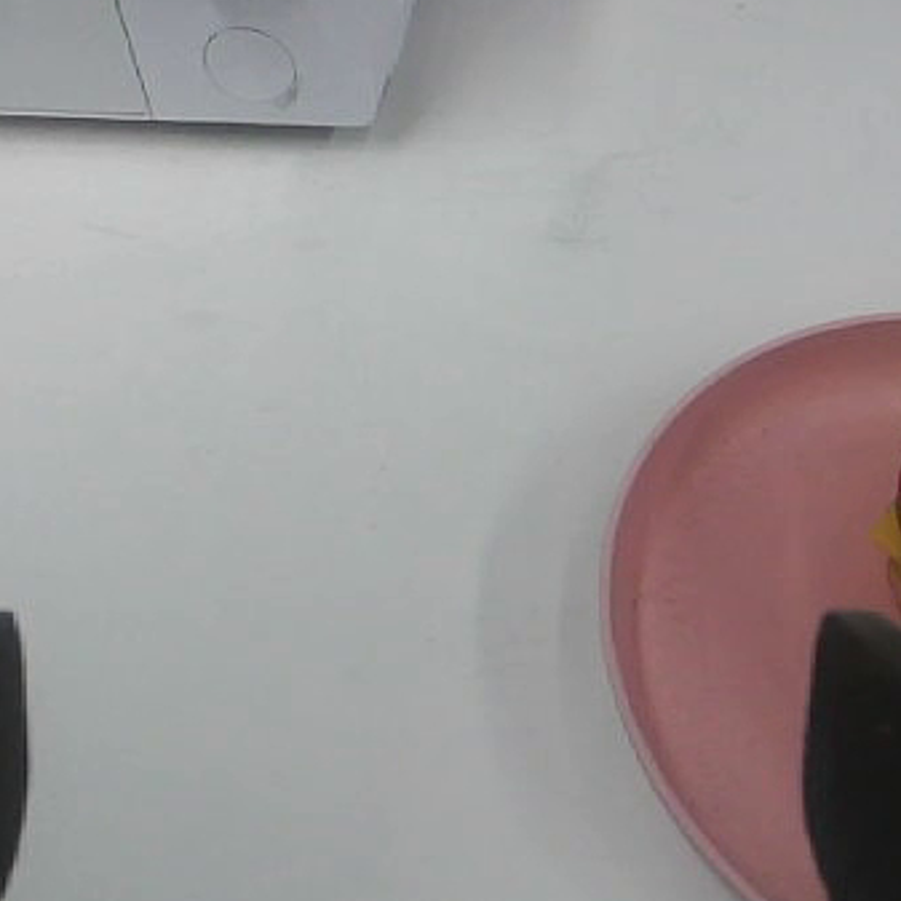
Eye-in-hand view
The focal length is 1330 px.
Estimate depth: the pink plate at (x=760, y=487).

15.9 inches

Tell me the sideways distance I'd have to cover to line up with the pink plate.

4.2 inches to the right

